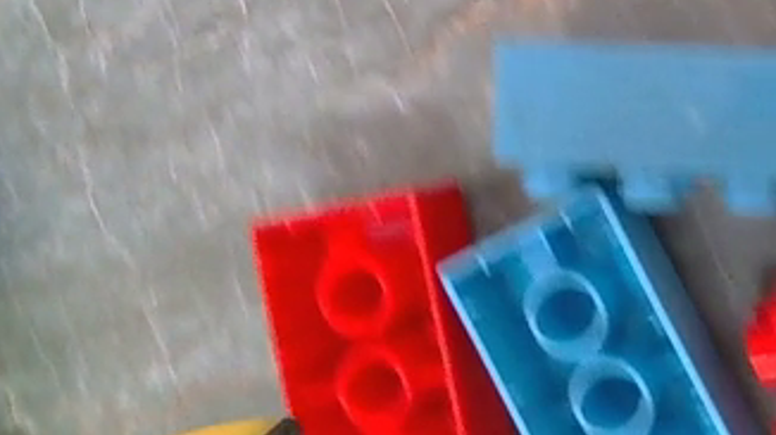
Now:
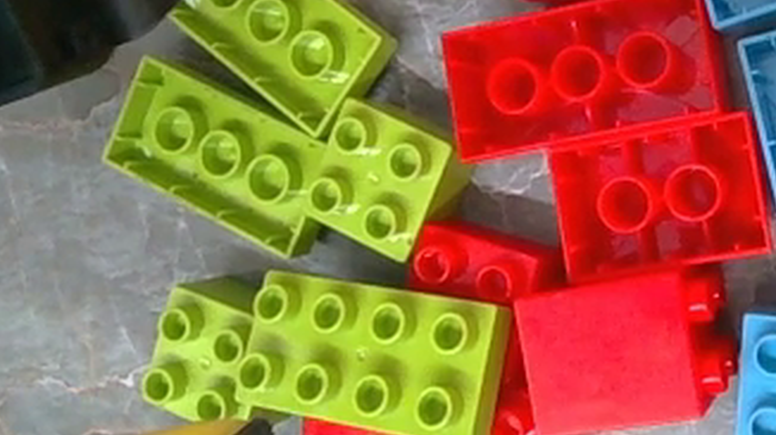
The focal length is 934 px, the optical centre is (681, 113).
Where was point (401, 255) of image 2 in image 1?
out of view
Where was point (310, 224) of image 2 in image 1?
out of view
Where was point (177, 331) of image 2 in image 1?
out of view
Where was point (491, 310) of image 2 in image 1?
out of view
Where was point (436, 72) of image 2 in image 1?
out of view
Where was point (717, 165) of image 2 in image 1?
out of view
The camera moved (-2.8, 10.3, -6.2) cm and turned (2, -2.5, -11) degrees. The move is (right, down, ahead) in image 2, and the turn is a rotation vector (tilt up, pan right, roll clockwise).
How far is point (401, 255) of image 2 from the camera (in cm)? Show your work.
Same point in image 1: out of view, so can't triangulate
Depth by eye: about 22.7 cm
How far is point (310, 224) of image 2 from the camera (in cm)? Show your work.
Same point in image 1: out of view, so can't triangulate
Depth by eye: about 24.1 cm
